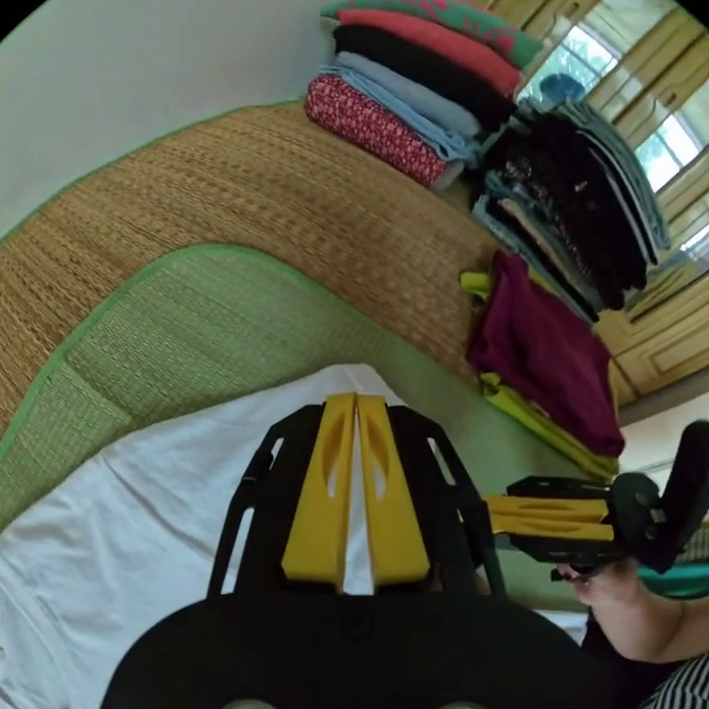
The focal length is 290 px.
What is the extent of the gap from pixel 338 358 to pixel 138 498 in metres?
0.230

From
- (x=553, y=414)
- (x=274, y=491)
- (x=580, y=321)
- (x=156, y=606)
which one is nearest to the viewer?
(x=274, y=491)

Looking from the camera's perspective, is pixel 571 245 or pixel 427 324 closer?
pixel 427 324

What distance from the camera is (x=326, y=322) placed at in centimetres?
32.2

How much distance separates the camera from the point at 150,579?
139 millimetres

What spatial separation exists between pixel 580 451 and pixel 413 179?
639 millimetres

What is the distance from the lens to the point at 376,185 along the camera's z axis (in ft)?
1.716

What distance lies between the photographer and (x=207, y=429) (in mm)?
214

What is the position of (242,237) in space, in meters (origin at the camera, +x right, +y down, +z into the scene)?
(-0.142, -0.154, 0.344)

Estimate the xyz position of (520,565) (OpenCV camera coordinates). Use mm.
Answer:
(223, 268, 269)

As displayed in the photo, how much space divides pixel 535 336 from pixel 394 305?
8.38 inches

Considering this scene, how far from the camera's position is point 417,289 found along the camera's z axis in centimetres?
41.0

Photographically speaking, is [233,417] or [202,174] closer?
[233,417]

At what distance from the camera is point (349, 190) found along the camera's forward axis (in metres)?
0.482

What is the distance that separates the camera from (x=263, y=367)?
0.883ft

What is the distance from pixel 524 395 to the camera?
0.346 meters

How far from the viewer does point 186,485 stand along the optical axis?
0.605ft

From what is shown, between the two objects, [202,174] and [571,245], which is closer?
[202,174]

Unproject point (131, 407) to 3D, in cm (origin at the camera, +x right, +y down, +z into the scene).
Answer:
(-19.5, 3.7, 20.3)

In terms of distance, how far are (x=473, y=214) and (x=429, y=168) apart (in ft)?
0.542

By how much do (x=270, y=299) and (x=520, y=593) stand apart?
0.487 meters

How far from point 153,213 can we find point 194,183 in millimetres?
90

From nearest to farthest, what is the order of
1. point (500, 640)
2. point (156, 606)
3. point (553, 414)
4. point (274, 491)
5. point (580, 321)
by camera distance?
point (500, 640), point (274, 491), point (156, 606), point (553, 414), point (580, 321)
